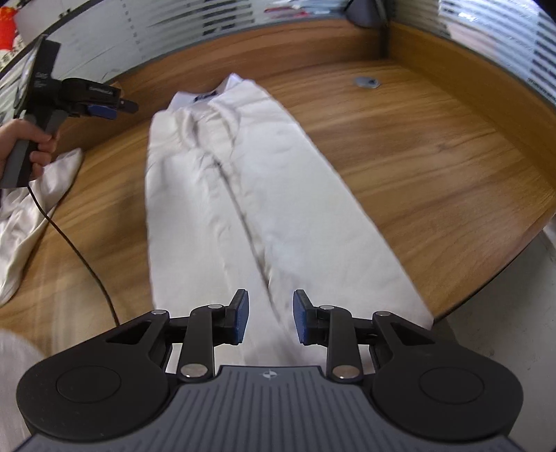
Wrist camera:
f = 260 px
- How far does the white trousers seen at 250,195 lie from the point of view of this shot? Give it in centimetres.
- The depth is 31.0 cm.
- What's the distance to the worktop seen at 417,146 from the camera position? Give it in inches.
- It's 13.0 in away.
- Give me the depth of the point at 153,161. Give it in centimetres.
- 39.6 cm.
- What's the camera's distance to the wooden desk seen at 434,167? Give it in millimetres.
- Looks like 304 mm.
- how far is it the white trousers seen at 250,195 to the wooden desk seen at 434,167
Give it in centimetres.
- It comes to 26.3 cm.
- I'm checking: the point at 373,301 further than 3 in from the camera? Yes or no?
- yes
